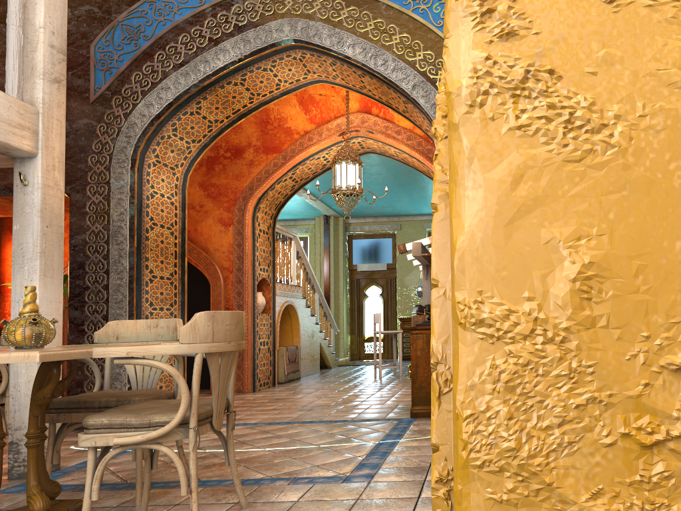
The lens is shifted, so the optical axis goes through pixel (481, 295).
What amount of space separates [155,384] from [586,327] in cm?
430

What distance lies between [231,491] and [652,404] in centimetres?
382

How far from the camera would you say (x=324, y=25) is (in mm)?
6490

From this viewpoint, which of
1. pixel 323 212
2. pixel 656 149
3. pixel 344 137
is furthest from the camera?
pixel 323 212

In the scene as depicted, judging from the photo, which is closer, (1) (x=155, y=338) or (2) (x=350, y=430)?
(1) (x=155, y=338)

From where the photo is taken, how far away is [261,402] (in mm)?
8335

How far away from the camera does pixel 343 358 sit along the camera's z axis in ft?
52.4

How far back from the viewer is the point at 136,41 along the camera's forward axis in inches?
261

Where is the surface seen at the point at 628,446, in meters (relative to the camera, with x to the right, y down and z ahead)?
(0.16, 0.16, 0.59)

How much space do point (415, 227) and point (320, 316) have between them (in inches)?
186

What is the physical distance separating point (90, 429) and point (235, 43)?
17.2 feet

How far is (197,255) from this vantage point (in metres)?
9.71

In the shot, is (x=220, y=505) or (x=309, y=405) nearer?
(x=220, y=505)

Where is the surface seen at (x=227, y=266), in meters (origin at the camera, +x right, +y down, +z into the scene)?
(-4.29, -0.51, 9.72)

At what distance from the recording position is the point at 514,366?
0.60m

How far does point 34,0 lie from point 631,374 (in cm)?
586

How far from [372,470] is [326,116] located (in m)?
7.22

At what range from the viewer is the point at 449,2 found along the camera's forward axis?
24.5 inches

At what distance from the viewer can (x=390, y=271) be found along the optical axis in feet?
58.1

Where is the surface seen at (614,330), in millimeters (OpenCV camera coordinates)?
(146, 36, 599)

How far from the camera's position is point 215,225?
9.75 meters

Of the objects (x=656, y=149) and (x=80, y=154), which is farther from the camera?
(x=80, y=154)

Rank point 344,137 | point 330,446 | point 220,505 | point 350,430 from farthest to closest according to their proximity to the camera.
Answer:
1. point 344,137
2. point 350,430
3. point 330,446
4. point 220,505
